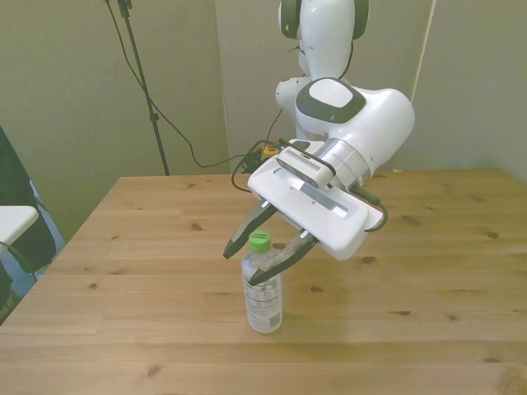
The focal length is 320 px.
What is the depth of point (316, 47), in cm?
61.5
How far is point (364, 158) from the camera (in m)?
0.440
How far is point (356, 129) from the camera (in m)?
0.453
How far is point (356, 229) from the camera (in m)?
0.389
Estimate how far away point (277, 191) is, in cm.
47.0
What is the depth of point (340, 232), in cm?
39.3
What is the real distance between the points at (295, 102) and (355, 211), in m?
0.209
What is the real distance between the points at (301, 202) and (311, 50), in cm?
35.1
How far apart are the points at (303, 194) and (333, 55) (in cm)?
32.6
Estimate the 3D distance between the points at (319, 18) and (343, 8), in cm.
4.4
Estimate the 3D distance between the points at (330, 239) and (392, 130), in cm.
18.5
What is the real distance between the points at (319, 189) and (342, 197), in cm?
3.7
